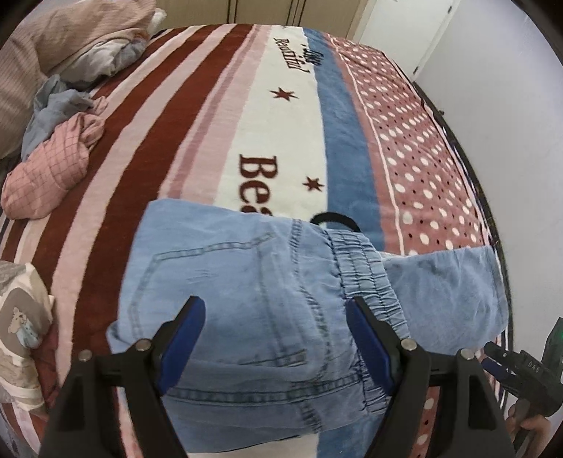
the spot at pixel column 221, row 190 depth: 27 cm.
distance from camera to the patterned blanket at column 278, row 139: 32 cm.
